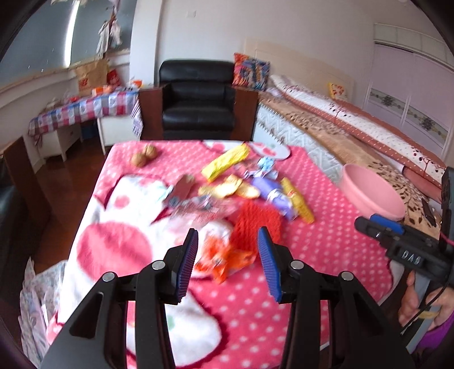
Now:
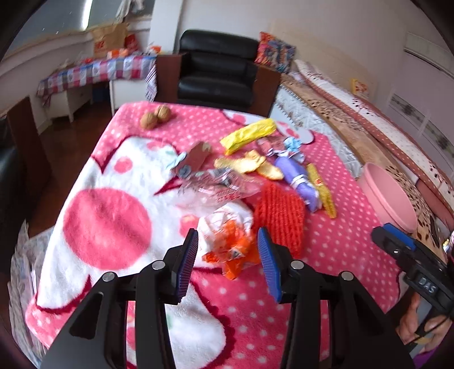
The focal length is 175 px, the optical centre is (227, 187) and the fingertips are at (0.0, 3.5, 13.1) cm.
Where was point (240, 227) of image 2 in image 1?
[219, 241]
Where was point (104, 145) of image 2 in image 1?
[103, 185]
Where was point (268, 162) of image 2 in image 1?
[245, 183]
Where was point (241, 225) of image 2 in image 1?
[220, 239]
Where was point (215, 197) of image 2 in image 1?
[199, 219]
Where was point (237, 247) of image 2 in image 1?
[217, 256]
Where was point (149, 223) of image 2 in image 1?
[149, 247]
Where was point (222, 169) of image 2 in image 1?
[204, 196]
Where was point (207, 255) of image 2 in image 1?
[198, 266]
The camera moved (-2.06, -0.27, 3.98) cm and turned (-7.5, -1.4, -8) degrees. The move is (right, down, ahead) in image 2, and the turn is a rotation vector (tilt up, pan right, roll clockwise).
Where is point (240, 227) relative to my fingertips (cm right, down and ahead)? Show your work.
In image 1: (219, 241)
Lens distortion: too large to triangulate
Depth by eye ≈ 14.4 cm
Right of the camera = (x − centre x) × depth / focal length = (240 − 227) × 14.4 / 175 = 1.1 cm
Down from the camera = (y − centre y) × depth / focal length = (227 − 187) × 14.4 / 175 = 3.3 cm
Offset = (right, down, depth) − fingertips = (1.1, 3.3, 14.4) − (0.0, 3.5, 13.1) = (1.1, -0.2, 1.3) cm
Between the fingers? maybe
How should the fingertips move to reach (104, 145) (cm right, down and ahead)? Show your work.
In image 1: (103, 185)
Lens distortion: too large to triangulate
Depth by eye ≈ 22.4 cm
Right of the camera ≈ -19.8 cm
Down from the camera ≈ -6.6 cm
Offset = (right, down, depth) − fingertips = (-19.8, -6.6, 22.4) − (0.0, 3.5, 13.1) = (-19.8, -10.1, 9.3) cm
Between the fingers? no
